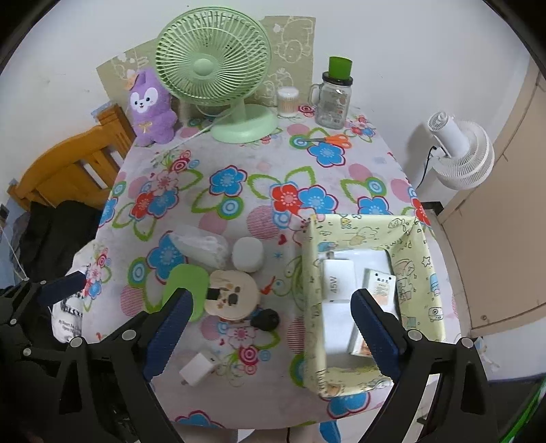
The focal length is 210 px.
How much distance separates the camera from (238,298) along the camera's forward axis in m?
0.284

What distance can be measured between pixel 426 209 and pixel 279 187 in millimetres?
1343

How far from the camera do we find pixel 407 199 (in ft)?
1.195

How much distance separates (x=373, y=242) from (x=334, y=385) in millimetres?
198

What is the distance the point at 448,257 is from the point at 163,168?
5.130 feet

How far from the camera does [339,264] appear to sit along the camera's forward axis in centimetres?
27.1

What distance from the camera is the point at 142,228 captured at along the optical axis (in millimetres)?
357

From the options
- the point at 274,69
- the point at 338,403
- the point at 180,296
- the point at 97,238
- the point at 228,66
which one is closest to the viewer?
the point at 180,296

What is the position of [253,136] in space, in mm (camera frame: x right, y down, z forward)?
(-42, -225, 451)

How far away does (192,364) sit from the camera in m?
0.215

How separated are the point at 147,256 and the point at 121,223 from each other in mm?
121

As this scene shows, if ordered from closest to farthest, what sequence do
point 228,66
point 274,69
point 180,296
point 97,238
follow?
point 180,296 → point 228,66 → point 97,238 → point 274,69

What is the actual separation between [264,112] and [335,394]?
1.880 feet

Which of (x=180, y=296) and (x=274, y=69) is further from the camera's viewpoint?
(x=274, y=69)

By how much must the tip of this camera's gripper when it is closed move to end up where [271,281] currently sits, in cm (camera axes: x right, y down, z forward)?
(-0.2, 3.4, 17.3)

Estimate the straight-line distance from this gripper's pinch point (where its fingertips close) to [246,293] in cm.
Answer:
16.9

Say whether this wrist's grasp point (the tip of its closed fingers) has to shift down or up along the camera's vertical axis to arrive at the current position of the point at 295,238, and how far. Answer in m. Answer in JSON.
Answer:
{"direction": "up", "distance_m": 0.029}

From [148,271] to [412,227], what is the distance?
1.355 feet

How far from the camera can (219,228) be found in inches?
13.69

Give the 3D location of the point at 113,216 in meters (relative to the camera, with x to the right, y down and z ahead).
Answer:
(-0.356, -0.038, 0.376)

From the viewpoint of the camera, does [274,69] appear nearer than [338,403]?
No

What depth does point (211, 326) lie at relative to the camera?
0.273 metres

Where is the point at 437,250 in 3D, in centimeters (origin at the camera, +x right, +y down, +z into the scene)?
(31.6, 3.3, 30.7)

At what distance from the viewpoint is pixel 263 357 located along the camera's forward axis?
251mm

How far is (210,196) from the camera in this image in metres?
0.382

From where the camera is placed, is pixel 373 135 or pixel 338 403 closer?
pixel 338 403

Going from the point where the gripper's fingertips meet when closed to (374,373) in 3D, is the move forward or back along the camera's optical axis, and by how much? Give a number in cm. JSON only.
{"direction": "forward", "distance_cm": 4.4}
